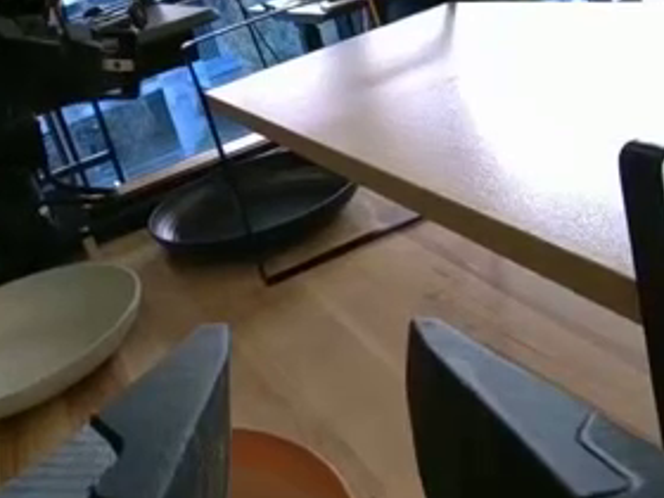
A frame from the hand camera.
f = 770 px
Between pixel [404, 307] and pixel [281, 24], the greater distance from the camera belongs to pixel [281, 24].
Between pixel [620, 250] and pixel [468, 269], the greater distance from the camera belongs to pixel [468, 269].
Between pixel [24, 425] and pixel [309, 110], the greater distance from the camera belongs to pixel [24, 425].
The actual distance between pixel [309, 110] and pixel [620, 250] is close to 9 inches.
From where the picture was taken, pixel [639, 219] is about 7 inches away.
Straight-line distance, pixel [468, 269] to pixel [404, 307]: 2 inches.
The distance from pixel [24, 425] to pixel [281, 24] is 94 inches.
